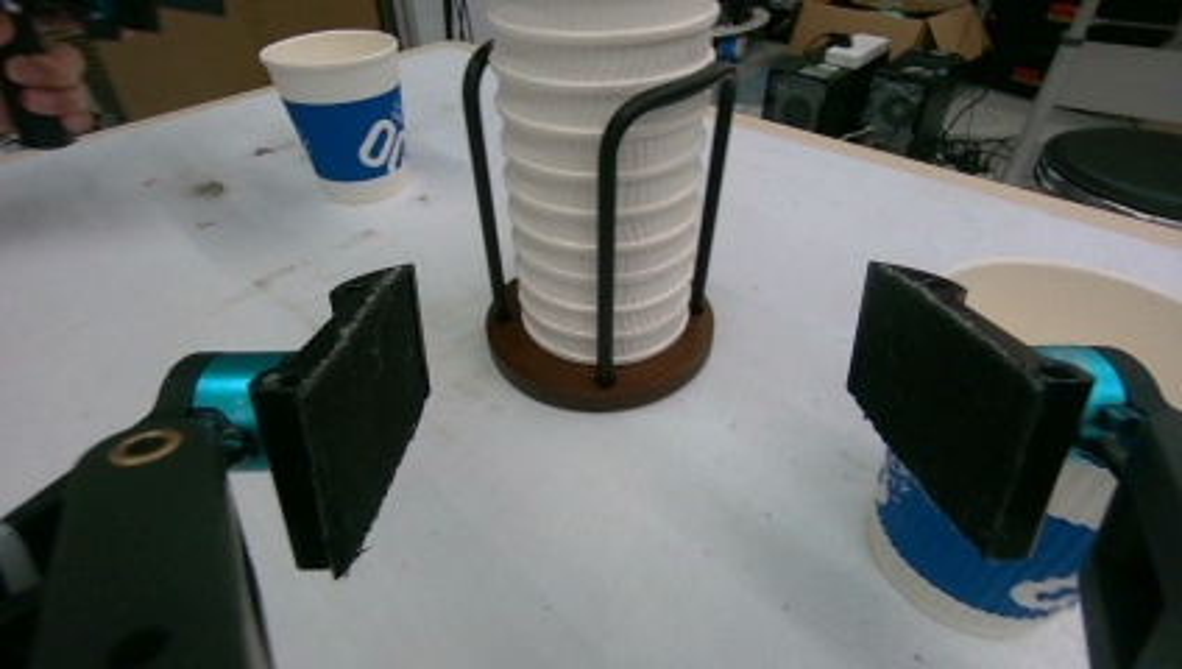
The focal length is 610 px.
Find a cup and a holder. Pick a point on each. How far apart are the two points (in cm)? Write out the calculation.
Cup: pixel (355, 98), depth ≈ 35.5 cm
Holder: pixel (564, 383), depth ≈ 25.2 cm
Difference across the image ≈ 20.4 cm
Depth difference = 35.5 - 25.2 = 10.3 cm
Straight-line distance = √(difference across the image² + depth difference²) = √(20.4² + 10.3²) = 22.9 cm
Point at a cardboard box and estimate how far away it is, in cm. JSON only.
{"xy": [949, 32], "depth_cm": 220.5}
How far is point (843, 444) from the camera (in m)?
0.24
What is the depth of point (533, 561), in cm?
20.2
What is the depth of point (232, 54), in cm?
170.5
